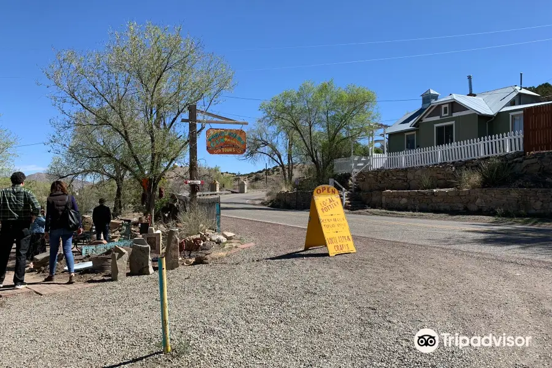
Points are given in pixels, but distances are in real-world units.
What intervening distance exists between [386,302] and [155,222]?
1017 centimetres

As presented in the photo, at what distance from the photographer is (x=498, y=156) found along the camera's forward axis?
17.2 metres

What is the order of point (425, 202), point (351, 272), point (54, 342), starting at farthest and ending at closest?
point (425, 202) > point (351, 272) > point (54, 342)

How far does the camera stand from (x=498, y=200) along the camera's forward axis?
15.4 metres

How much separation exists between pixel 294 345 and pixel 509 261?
189 inches

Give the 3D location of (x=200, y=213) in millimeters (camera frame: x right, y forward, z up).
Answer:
(-2142, 11234, -824)

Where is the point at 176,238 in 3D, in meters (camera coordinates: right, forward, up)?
(-1.84, 7.39, -1.02)

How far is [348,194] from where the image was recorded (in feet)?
76.1

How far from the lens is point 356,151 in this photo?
1119 inches

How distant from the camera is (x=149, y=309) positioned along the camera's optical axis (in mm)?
4938

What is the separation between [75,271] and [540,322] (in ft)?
23.7

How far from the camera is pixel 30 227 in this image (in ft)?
21.2

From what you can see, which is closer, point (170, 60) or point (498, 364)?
point (498, 364)

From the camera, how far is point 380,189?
22.3 m

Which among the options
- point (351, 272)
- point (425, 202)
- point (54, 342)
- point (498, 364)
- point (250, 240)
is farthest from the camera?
point (425, 202)

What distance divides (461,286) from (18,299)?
615 cm

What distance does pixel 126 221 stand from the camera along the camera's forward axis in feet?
40.4

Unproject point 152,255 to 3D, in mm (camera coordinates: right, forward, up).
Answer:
(-2685, 8633, -1552)

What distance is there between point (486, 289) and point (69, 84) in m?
10.4

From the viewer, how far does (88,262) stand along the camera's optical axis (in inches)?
303

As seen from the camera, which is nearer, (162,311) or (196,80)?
(162,311)

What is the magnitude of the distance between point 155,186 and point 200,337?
759 centimetres

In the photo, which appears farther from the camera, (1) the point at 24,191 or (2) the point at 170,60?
(2) the point at 170,60
